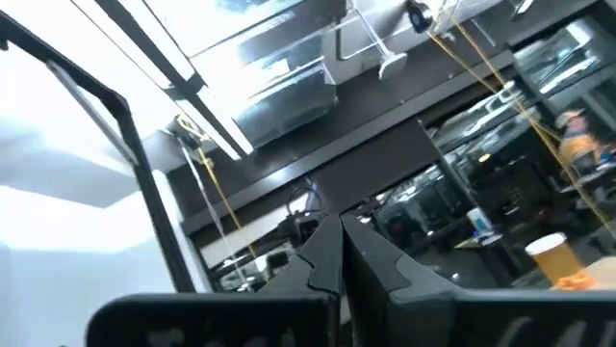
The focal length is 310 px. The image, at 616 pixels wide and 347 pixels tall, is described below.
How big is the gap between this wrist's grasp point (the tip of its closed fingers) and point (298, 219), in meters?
0.533

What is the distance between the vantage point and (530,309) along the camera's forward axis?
3.5 centimetres

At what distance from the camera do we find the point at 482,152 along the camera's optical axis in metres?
3.435

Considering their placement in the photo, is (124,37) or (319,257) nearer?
(319,257)

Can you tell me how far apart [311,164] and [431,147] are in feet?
4.428

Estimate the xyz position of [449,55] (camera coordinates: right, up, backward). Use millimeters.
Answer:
(1532, 1345, -3549)

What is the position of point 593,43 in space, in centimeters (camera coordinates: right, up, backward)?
(308.4, 144.0, -345.5)

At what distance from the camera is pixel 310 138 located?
3.538m

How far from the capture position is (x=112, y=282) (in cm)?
256.9

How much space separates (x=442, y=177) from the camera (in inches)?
141.13

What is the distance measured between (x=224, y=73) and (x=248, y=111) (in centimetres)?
50.6

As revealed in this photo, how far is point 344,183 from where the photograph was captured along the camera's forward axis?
3.512 meters

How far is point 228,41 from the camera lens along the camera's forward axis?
233.0 centimetres

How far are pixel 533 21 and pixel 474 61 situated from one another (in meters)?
0.799

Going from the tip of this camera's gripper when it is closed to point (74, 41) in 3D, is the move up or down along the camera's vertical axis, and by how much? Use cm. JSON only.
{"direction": "up", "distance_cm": 74.0}

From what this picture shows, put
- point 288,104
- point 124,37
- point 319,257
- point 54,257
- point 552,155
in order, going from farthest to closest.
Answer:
point 288,104
point 552,155
point 54,257
point 124,37
point 319,257

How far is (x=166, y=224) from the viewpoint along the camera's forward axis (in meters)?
0.816

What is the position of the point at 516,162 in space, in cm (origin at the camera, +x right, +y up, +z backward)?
(148.8, 8.4, -230.6)

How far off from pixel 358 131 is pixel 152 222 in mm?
2893

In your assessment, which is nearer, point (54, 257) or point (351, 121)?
point (54, 257)

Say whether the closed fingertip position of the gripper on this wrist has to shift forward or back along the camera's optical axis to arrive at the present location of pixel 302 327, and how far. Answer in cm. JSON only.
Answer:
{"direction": "back", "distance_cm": 7.4}

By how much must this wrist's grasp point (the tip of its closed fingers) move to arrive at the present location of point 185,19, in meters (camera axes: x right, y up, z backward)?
(-0.860, 1.024, -1.924)

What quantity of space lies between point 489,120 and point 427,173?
86.9 cm

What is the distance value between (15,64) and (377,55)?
2.993 m

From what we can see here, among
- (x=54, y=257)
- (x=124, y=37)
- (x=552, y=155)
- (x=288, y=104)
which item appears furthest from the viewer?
(x=288, y=104)

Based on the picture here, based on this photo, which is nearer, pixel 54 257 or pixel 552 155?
pixel 54 257

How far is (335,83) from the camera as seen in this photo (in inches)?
138.53
